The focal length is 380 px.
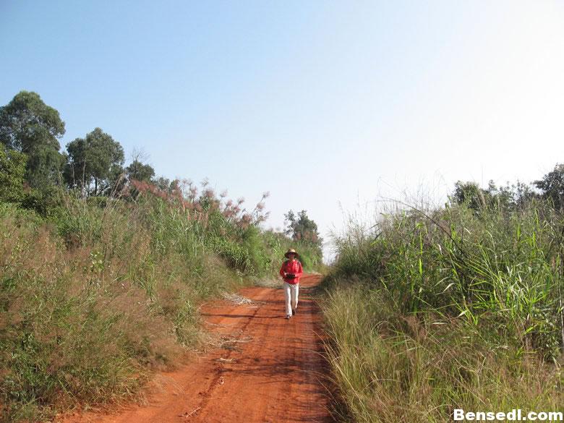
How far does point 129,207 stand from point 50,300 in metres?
5.49

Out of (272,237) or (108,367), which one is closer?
(108,367)

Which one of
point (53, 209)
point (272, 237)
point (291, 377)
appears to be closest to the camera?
point (291, 377)

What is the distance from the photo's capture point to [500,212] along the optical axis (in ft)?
20.9

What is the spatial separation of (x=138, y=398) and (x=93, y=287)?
1451 mm

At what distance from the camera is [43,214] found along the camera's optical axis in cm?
1412

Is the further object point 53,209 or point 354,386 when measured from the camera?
point 53,209

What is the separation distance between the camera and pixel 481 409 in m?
3.26

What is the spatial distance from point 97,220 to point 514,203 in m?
7.82

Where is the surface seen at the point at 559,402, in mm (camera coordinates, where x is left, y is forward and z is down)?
(-2313, 3201, 1592)

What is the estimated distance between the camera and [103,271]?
608 cm

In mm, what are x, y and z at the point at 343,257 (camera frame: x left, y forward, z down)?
(-2026, 12727, 1511)

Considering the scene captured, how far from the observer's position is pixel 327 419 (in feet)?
13.2

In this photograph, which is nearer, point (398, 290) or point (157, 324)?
point (157, 324)

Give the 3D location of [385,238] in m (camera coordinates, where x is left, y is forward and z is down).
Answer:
(-2.34, 8.66, 0.62)

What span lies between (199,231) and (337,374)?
27.6ft

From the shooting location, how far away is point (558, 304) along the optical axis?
4.57 meters

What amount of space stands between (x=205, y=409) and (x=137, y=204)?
6.67 metres

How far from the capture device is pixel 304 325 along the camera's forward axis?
27.6 feet

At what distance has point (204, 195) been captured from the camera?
16219 mm

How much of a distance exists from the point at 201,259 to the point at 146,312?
15.5ft

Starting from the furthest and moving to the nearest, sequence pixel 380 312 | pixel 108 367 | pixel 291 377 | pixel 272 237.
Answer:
pixel 272 237 → pixel 380 312 → pixel 291 377 → pixel 108 367

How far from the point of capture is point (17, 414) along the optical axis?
11.1 feet
